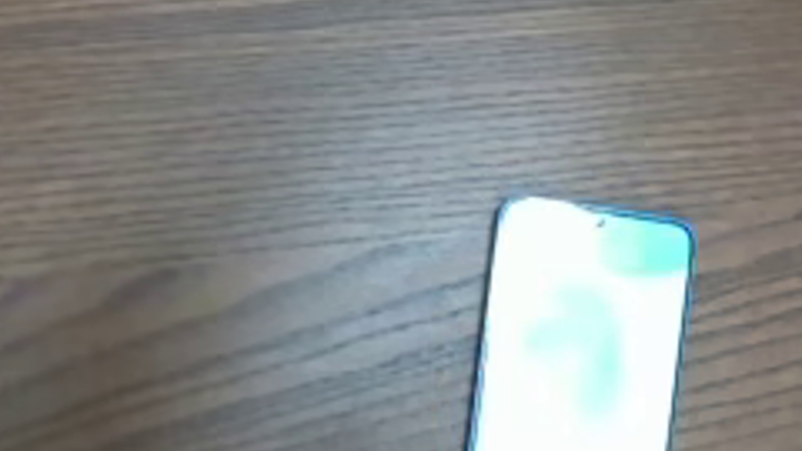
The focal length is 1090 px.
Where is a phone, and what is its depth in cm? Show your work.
Position in the image: (589, 265)
Edge pixels: (473, 409), (669, 432)
Size in pixels = √((669 - 473)² + (432 - 409)²) = 197 px
True size ≈ 7.4 cm
Distance = focal length · true size / size in pixels = 1090 · 7.4 / 197 = 40.9 cm
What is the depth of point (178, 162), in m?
0.390
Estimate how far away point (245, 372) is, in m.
0.391
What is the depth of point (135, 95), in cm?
38.9
